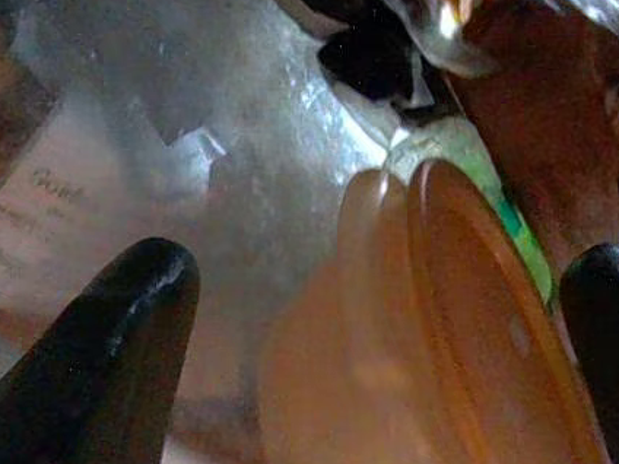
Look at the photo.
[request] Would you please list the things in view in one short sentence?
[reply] I can see two black gripper fingers, a translucent orange object with a rounded rim, clear shiny plastic-like material, a pale surface with dark writing, something green and white, and a reddish-brown surface.
[request] How much distance lies between the spot @ [454, 404] and the spot at pixel [143, 326], point to point?
[reply] 6.1 centimeters.
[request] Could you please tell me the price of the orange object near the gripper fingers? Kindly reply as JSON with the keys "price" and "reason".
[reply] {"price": null, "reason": "The price can't be told from this photo."}
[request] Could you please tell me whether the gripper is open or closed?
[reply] The gripper is open, with its two black fingers spread apart.
